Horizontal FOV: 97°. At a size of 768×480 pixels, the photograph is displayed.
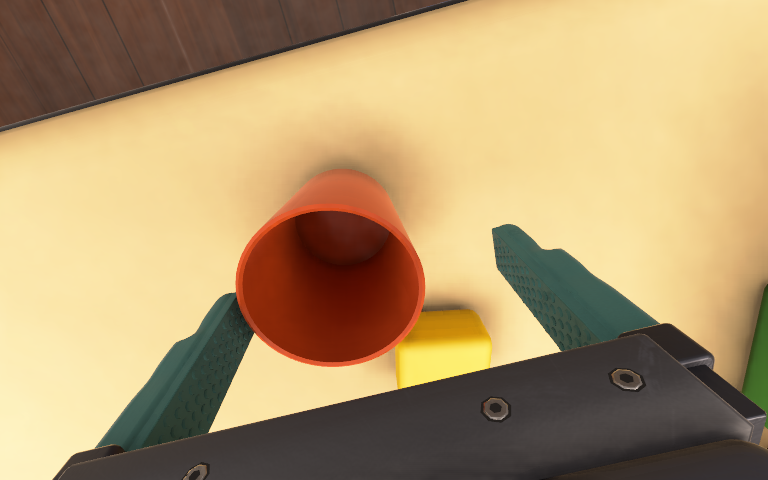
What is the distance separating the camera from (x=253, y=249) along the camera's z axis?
126 mm

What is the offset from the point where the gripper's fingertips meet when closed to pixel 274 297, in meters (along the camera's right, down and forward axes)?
(-0.043, 0.009, 0.005)

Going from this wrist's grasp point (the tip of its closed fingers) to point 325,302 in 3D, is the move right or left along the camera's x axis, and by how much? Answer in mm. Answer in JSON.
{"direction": "left", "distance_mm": 24}

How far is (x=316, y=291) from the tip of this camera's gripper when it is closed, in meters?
0.047

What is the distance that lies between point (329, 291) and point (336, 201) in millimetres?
81

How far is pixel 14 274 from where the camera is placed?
0.217m

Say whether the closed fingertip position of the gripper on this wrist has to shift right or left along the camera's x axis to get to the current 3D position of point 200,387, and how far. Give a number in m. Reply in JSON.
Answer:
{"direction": "left", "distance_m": 0.052}

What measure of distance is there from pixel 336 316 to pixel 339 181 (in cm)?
6.7

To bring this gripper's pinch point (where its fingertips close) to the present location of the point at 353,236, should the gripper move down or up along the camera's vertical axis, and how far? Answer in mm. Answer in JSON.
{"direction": "up", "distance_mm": 19}

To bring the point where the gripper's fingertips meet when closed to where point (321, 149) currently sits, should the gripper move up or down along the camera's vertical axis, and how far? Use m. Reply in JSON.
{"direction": "up", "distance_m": 0.069}

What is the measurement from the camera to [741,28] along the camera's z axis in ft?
0.611

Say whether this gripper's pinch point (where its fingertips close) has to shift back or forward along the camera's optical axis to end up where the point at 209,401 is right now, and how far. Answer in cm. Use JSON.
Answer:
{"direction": "back", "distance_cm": 4.0}

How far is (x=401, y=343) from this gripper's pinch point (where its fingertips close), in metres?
0.080

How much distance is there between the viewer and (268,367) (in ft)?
0.843

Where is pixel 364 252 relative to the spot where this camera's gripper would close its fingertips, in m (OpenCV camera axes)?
(-0.006, -0.009, 0.063)

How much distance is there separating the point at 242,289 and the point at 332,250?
88 millimetres

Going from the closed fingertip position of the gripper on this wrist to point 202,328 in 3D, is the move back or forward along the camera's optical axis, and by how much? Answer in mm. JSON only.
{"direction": "back", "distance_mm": 25}

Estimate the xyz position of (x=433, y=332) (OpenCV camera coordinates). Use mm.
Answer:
(31, 59, 218)

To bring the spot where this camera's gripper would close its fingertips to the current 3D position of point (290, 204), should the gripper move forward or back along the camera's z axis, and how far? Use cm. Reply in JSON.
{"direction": "back", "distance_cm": 2.0}

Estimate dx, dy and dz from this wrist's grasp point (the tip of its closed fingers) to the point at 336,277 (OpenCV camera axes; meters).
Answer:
(-0.022, 0.005, 0.052)
